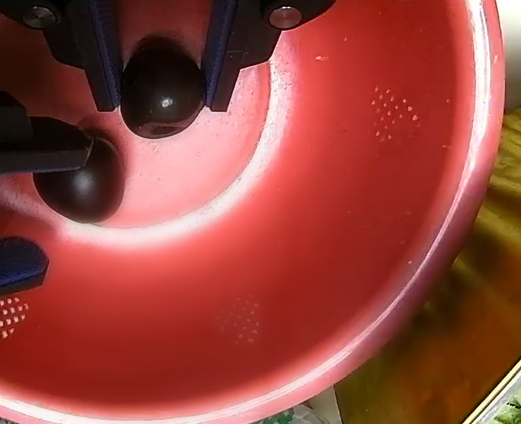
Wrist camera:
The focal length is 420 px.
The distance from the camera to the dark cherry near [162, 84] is ten centimetres.
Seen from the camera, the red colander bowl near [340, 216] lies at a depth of thirteen centimetres.
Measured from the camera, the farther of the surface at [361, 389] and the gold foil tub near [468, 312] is the surface at [361, 389].
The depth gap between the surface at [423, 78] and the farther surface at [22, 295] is two centimetres.
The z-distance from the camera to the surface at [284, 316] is twelve centimetres.
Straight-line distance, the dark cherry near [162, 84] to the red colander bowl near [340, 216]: six centimetres.
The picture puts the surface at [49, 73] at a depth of twelve centimetres.
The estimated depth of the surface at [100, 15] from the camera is eight centimetres.
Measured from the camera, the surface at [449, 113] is ten centimetres away.
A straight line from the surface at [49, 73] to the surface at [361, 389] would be fifteen centimetres long.
